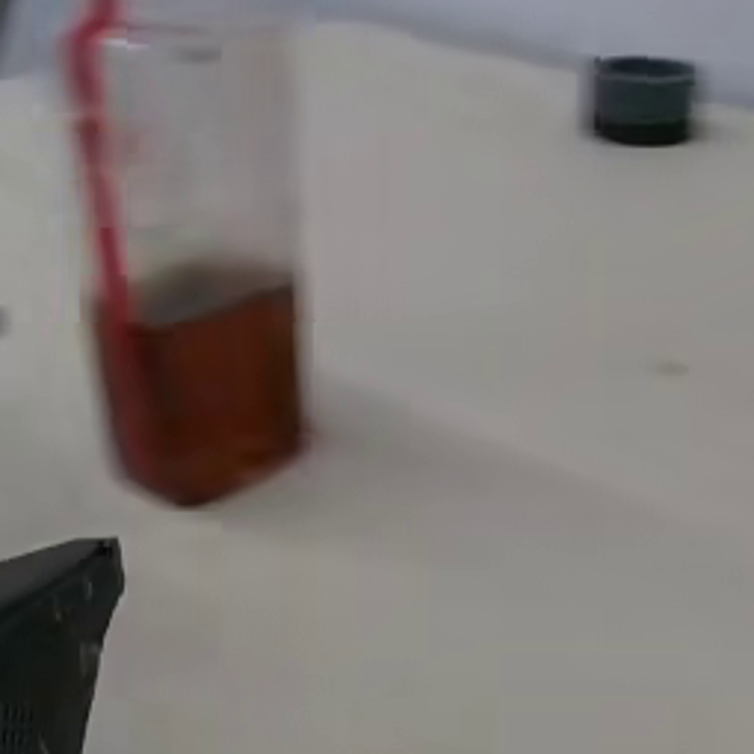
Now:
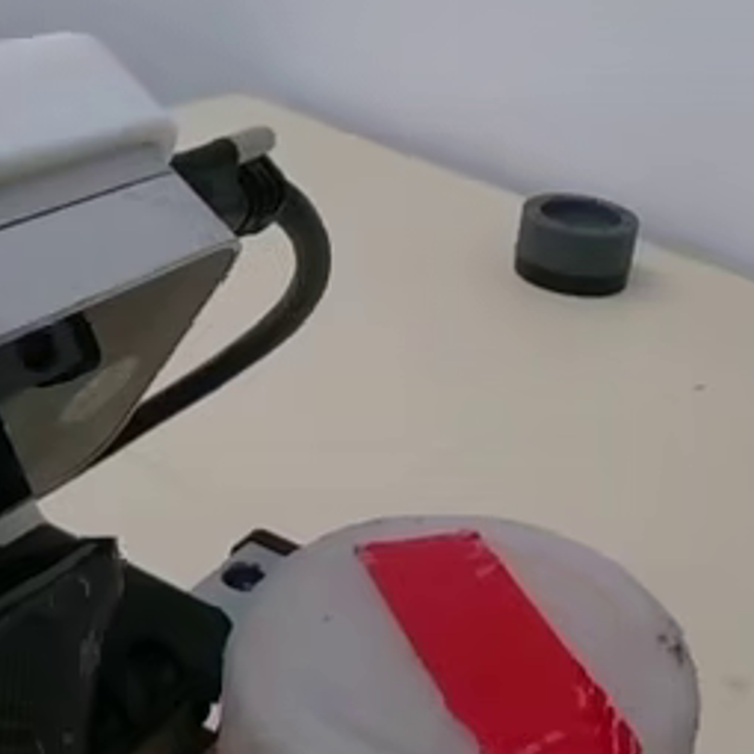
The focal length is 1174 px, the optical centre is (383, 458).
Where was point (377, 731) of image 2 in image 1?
moved
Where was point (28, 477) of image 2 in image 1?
moved
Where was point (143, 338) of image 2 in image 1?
moved
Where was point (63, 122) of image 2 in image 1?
moved
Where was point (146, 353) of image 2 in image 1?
moved
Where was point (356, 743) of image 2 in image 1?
moved
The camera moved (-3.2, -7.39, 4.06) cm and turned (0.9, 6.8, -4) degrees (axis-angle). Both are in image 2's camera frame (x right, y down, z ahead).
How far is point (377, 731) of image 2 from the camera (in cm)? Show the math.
Same point in image 1: it moved, so can't triangulate
Estimated depth: about 8.8 cm
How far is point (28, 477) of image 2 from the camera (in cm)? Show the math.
Same point in image 1: it moved, so can't triangulate
Estimated depth: about 12.1 cm
